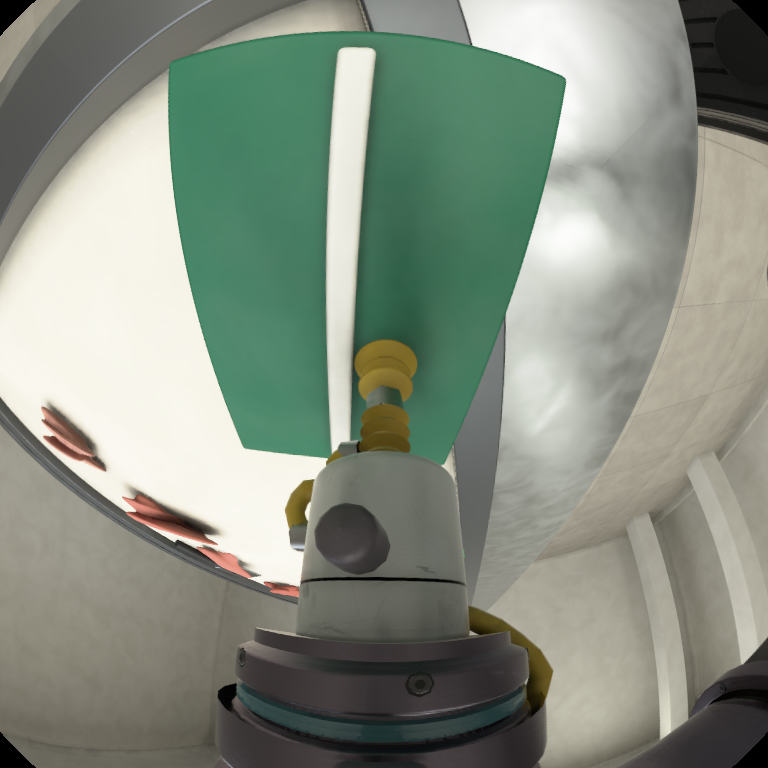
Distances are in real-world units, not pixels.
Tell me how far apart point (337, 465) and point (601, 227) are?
0.239 m

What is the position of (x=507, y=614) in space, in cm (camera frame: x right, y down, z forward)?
(209.0, 390.0, 399.0)

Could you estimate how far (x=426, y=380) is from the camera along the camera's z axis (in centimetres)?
13.0

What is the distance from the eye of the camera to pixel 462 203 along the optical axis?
0.263ft

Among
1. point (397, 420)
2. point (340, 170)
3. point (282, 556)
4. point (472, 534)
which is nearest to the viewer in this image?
point (340, 170)

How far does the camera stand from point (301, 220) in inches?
3.33

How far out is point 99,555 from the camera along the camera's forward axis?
2.756m

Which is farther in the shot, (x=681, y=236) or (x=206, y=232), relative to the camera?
(x=681, y=236)

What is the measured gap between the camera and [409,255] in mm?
93

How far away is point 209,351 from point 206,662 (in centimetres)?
755.4

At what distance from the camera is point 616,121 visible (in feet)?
0.370

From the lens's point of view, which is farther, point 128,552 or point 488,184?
point 128,552

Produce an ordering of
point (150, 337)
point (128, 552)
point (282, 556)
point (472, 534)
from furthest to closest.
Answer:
1. point (128, 552)
2. point (282, 556)
3. point (472, 534)
4. point (150, 337)

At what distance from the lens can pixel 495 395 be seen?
0.207 meters

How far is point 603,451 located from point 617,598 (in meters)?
6.089

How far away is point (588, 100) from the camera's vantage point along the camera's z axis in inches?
4.26

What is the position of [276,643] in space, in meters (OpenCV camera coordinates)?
(-0.018, 0.044, 0.038)

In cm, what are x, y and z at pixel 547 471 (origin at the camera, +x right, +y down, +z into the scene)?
(24.0, 12.9, 40.4)

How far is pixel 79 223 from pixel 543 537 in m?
0.953

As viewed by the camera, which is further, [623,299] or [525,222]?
[623,299]

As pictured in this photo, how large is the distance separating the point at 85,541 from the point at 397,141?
5530mm

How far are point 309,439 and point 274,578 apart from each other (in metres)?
0.998

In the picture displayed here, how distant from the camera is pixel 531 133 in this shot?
6.2cm
